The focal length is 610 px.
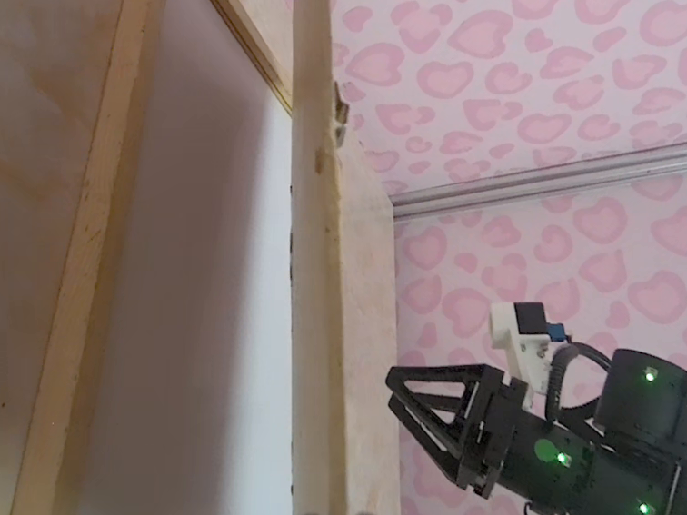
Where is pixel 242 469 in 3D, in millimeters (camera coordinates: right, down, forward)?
(-69, 132, 423)

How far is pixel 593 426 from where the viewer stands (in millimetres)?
471

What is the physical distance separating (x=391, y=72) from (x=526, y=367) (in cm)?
40.7

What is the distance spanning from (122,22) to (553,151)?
709mm

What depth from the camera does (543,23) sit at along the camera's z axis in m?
0.694

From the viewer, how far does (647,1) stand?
0.668m

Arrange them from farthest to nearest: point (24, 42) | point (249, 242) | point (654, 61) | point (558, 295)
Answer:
point (558, 295) → point (654, 61) → point (249, 242) → point (24, 42)

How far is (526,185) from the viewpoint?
0.941m

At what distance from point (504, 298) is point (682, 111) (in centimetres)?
34.1

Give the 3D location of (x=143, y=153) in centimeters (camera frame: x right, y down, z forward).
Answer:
(-11.6, -5.6, 34.6)

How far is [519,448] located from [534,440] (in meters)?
0.013

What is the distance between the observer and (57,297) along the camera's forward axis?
0.281 meters

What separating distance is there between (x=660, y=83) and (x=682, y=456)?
51.2cm

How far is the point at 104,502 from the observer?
295 millimetres

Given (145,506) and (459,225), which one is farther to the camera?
(459,225)

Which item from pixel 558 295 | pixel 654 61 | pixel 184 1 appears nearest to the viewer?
pixel 184 1

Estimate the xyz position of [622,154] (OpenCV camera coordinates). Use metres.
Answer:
(0.412, -0.145, 0.904)

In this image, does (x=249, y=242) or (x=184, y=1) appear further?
(x=249, y=242)

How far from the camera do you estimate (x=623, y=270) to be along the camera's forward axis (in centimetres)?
87.3

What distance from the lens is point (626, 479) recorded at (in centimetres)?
44.6

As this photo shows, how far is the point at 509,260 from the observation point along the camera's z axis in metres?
0.935

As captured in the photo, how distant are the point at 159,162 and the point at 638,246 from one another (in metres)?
0.738

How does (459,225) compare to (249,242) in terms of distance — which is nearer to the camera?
(249,242)
